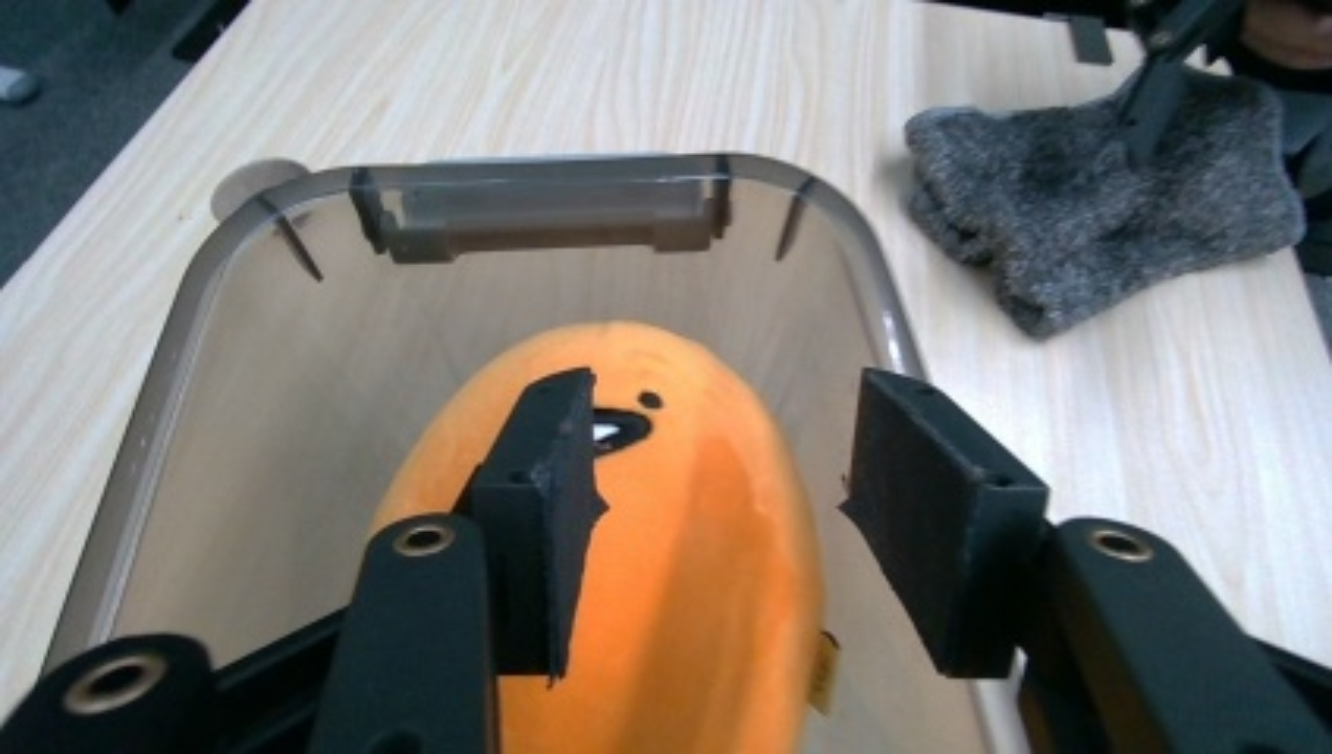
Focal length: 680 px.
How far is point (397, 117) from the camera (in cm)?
37.0
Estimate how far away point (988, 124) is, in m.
0.33
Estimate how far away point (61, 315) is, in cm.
30.1
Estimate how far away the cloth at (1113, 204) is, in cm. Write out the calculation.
True size ~ 16.6 cm
Endpoints: (928, 233), (1285, 178)
Size in the image = sqrt((1285 - 928)**2 + (233 - 178)**2) = 361 px
Depth = focal length * true size / size in the image = 680 * 16.6 / 361 = 31.3 cm
